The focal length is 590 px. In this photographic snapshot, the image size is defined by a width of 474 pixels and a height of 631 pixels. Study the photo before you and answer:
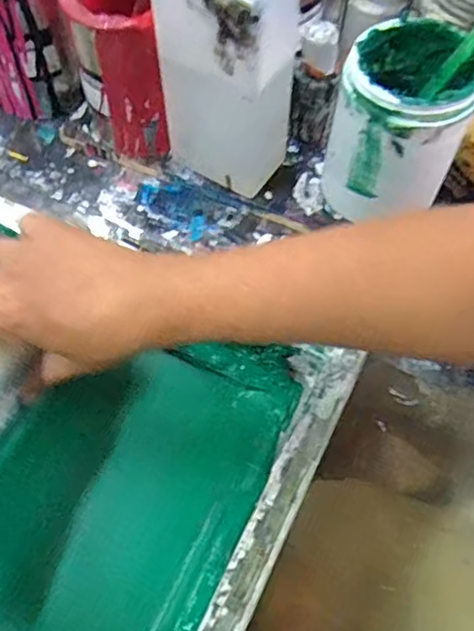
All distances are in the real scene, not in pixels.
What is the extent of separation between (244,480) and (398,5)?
45.6cm

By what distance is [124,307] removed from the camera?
0.34 meters

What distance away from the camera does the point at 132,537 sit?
0.41 m

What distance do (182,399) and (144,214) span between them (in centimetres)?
19.8

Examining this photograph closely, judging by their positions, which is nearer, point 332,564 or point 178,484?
point 178,484

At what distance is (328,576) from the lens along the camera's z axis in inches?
26.77

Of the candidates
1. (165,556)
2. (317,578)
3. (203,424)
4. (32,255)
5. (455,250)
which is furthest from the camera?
(317,578)

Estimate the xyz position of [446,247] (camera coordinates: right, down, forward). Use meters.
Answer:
(0.105, -0.034, 0.303)

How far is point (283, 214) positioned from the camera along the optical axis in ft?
1.80

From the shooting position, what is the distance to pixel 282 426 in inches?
17.91

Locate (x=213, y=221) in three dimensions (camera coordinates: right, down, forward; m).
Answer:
(-0.023, -0.088, 0.550)

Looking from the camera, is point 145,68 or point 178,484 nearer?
point 178,484

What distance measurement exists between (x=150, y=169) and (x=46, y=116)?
5.64 inches

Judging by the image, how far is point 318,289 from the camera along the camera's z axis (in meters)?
0.32

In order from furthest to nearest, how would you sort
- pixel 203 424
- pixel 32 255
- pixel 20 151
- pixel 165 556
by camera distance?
pixel 20 151 > pixel 203 424 > pixel 165 556 > pixel 32 255

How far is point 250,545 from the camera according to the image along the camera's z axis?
37.4 centimetres

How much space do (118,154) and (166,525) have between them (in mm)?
358

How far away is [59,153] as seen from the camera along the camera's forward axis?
1.948 ft

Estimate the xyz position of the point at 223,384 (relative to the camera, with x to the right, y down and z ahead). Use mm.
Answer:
(-11, 55, 464)

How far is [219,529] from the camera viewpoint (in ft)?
1.35

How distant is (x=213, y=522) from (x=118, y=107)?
0.36 metres

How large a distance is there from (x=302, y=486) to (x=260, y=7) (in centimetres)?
31.9

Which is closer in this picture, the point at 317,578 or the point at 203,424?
the point at 203,424
